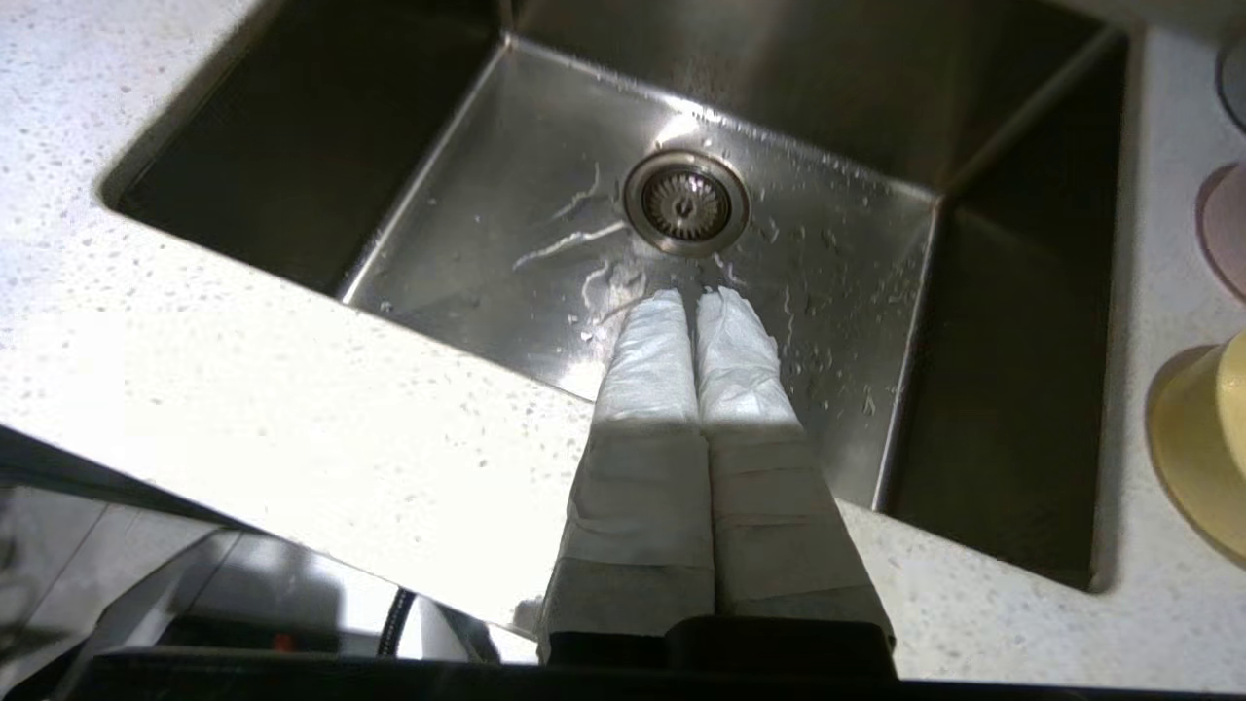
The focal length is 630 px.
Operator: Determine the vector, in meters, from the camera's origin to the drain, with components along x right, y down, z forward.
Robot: 0.056, -0.142, 0.596
